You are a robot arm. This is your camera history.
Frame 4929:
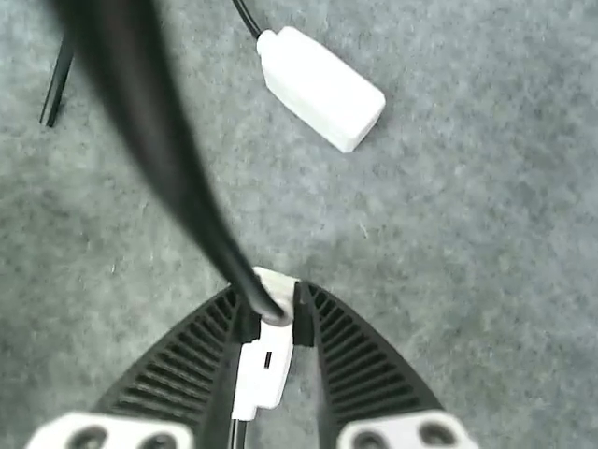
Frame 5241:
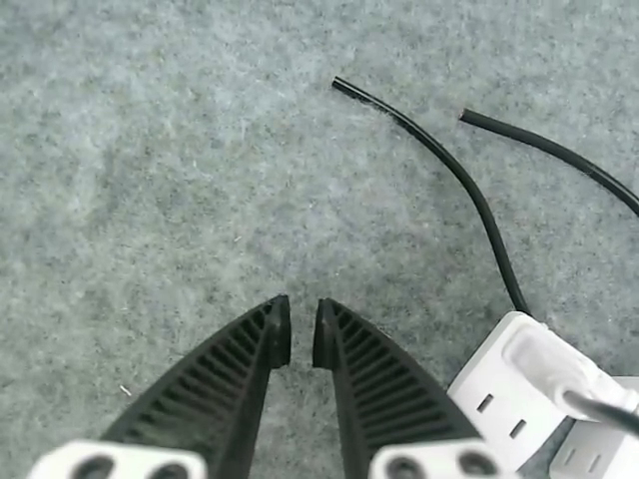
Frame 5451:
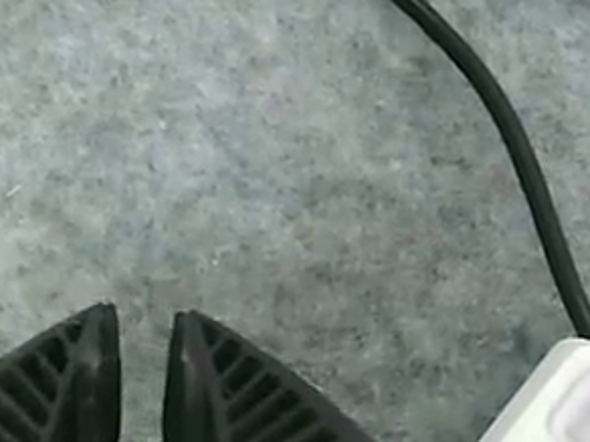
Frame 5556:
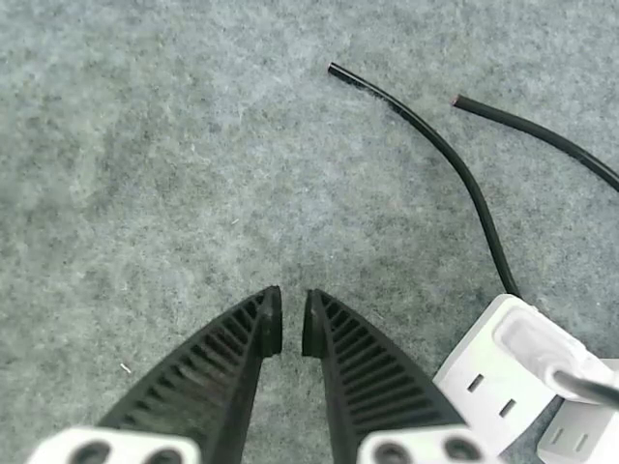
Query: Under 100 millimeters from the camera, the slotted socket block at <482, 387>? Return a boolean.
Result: False
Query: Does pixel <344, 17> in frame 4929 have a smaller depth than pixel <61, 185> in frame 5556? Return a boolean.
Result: False
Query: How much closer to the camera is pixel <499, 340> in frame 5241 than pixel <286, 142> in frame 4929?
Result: 27 millimeters
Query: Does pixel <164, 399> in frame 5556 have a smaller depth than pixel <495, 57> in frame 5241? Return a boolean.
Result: True
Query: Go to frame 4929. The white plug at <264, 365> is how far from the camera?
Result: Roughly 163 millimeters
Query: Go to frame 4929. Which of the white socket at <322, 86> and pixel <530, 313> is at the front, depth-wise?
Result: The white socket at <322, 86>
